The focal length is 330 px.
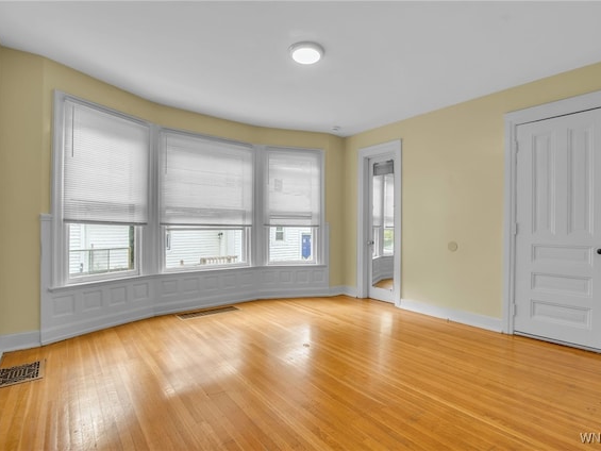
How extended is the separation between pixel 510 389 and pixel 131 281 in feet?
13.8

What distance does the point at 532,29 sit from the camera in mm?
2699

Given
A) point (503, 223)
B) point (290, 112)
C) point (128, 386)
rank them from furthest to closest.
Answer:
point (290, 112) → point (503, 223) → point (128, 386)

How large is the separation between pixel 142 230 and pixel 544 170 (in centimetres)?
493

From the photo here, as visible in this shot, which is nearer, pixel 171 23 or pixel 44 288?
pixel 171 23

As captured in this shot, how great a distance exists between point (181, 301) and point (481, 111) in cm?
481

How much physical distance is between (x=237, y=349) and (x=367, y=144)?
13.1 feet

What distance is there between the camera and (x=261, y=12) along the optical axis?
253 cm

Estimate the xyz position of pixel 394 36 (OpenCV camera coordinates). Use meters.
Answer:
(0.81, -1.64, 2.83)

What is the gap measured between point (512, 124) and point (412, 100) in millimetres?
1211

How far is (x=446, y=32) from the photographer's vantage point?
9.03 feet

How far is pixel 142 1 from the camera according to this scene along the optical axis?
243cm

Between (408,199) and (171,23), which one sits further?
(408,199)

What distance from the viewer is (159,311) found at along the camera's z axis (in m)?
4.55

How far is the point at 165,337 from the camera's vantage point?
3.64m

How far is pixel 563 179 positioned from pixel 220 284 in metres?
4.64

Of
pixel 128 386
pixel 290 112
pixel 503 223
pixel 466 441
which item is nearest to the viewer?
pixel 466 441

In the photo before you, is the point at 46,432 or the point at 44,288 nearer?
the point at 46,432

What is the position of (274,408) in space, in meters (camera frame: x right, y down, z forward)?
(-0.18, 1.26, 2.24)

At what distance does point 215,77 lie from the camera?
3.66 m

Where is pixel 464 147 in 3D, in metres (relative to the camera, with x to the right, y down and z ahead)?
(2.16, -1.03, 4.29)

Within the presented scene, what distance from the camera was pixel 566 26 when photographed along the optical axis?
265 centimetres

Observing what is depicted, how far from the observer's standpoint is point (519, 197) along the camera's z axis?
148 inches
